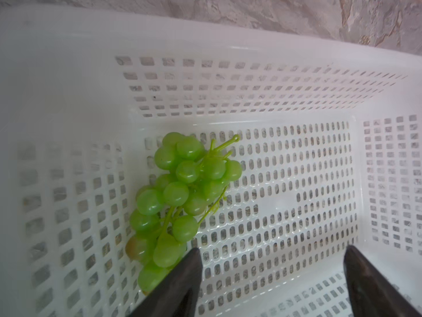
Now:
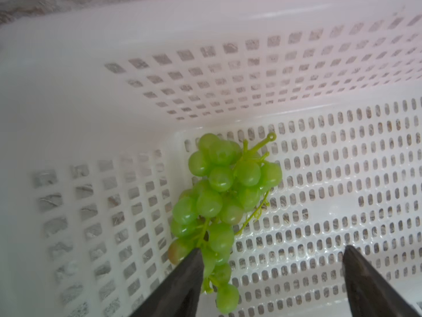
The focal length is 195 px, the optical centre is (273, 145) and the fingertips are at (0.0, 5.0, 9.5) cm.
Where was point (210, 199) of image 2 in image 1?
[177, 189]
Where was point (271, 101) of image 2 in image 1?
[224, 111]
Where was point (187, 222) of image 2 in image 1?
[153, 213]
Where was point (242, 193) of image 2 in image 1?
[207, 185]
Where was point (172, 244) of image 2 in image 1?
[131, 239]
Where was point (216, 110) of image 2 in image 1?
[176, 112]
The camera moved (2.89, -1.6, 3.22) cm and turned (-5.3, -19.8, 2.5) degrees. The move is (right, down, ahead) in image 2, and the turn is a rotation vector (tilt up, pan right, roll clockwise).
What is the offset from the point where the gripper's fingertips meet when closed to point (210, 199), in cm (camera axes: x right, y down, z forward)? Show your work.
Match in image 1: (177, 189)
Lens distortion: small
With the camera's turn undone = (177, 189) rotated by (5.3, 19.8, -2.5) degrees = (253, 169)
Parallax in x = 253 - 210 = 43 px
Pixels from centre = 253 - 273 = -20 px
Depth = (focal length * move right - pixels from centre * move ahead) / parallax = (195 * 2.89 - (-20) * 3.22) / 43 = (563.55 - (-64.4)) / 43 = 627.95 / 43 = 14.6 cm
Right of the camera ≈ -4.8 cm
Down from the camera ≈ 3.8 cm
From the fingertips = (right, down, depth) - fingertips = (-4.8, 3.8, 14.6) - (0.0, 5.0, 9.5) = (-4.8, -1.2, 5.1) cm
Between the fingers? no
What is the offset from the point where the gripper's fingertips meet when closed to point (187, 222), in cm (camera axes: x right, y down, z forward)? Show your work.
Match in image 1: (153, 213)
Lens distortion: small
With the camera's turn undone = (153, 213) rotated by (5.3, 19.8, -2.5) degrees = (236, 189)
Parallax in x = 236 - 187 = 49 px
Pixels from centre = 236 - 273 = -37 px
Depth = (focal length * move right - pixels from centre * move ahead) / parallax = (195 * 2.89 - (-37) * 3.22) / 49 = (563.55 - (-119.14)) / 49 = 682.69 / 49 = 13.9 cm
Right of the camera ≈ -6.2 cm
Down from the camera ≈ 5.2 cm
From the fingertips = (right, down, depth) - fingertips = (-6.2, 5.2, 13.9) - (0.0, 5.0, 9.5) = (-6.2, 0.2, 4.4) cm
Between the fingers? no
